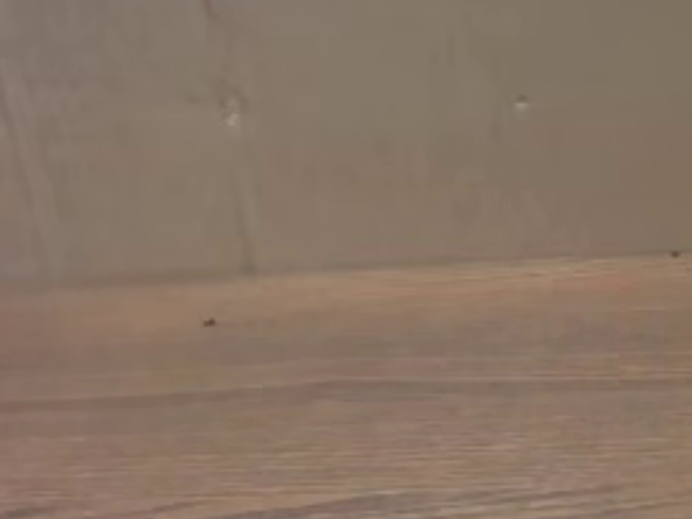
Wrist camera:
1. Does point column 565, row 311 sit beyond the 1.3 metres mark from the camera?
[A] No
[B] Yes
[A] No
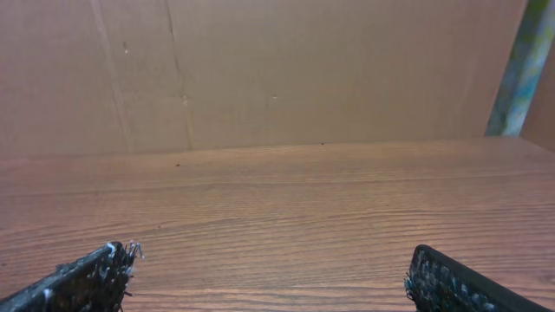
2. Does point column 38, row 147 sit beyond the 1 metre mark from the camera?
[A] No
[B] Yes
[A] No
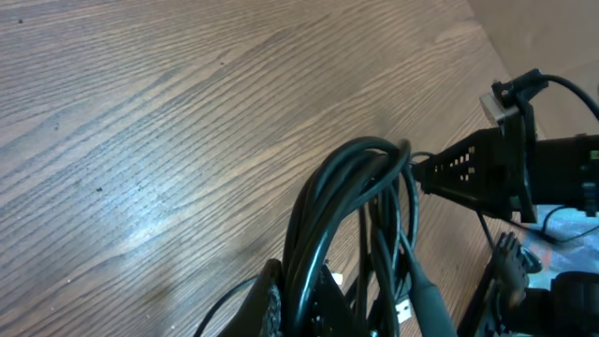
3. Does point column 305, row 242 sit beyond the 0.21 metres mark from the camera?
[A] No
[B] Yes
[A] No
